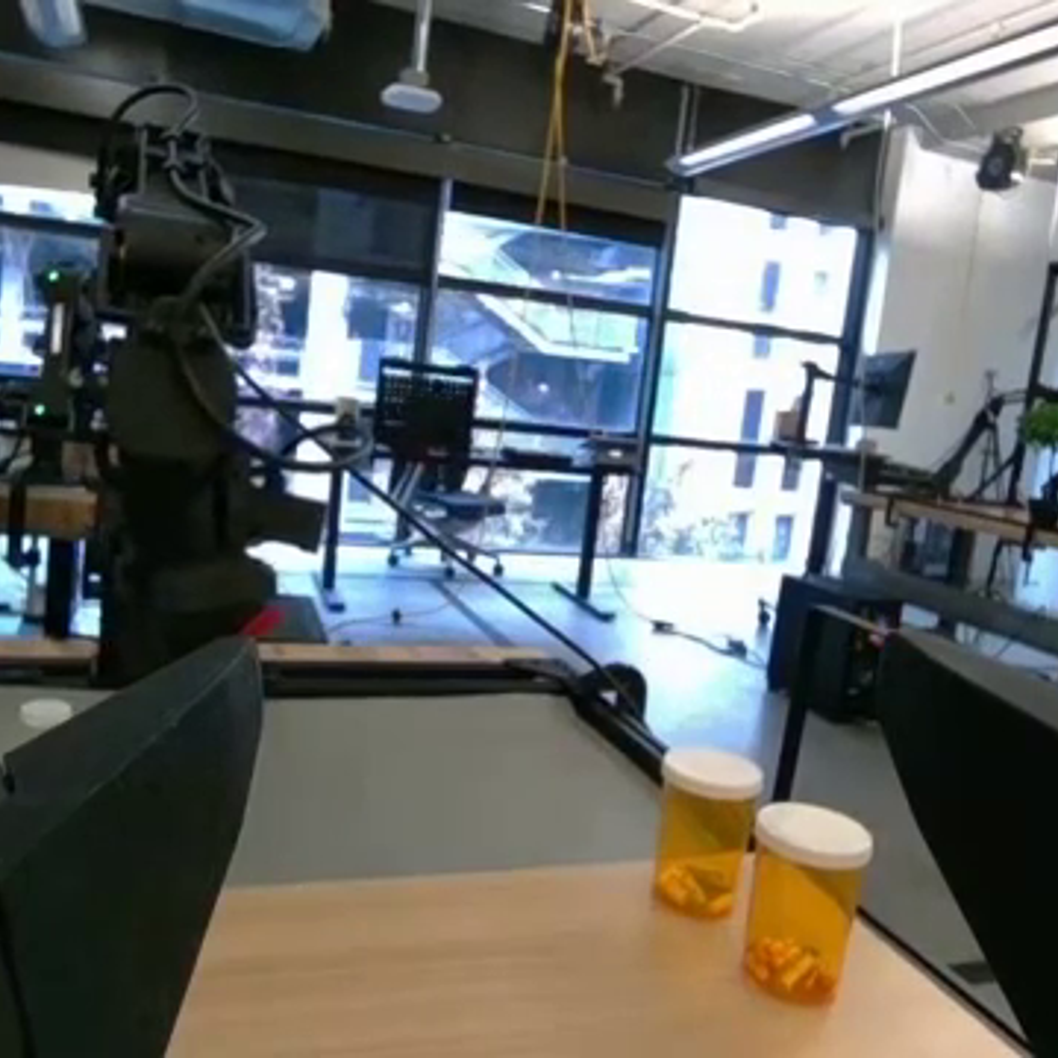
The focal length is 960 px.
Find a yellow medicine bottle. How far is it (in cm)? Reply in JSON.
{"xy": [715, 780], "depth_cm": 42.8}
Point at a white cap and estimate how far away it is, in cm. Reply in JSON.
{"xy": [812, 836], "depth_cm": 38.8}
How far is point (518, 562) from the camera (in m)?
4.241
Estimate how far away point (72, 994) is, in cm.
6.7
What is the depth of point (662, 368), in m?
4.498
